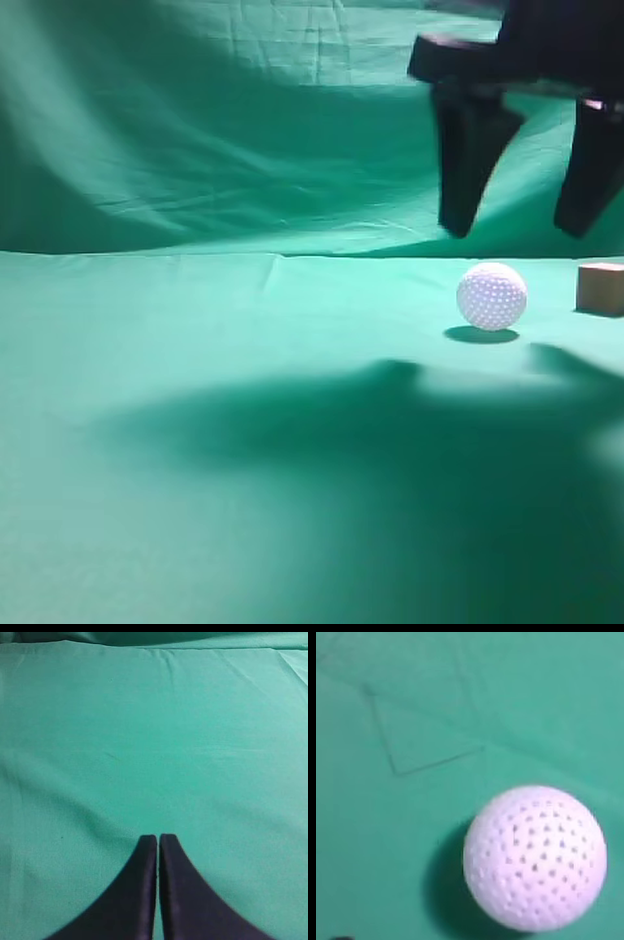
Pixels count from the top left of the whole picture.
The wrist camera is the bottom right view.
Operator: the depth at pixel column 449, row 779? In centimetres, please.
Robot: 19.8 cm
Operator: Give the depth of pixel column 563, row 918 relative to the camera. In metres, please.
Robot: 0.157 m
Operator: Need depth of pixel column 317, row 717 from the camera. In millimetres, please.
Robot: 203 mm
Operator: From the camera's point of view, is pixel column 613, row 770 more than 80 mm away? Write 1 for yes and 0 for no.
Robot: 1
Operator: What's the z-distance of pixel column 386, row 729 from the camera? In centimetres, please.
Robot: 20.1 cm
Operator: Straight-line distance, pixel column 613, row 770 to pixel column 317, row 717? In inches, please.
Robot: 3.9 in
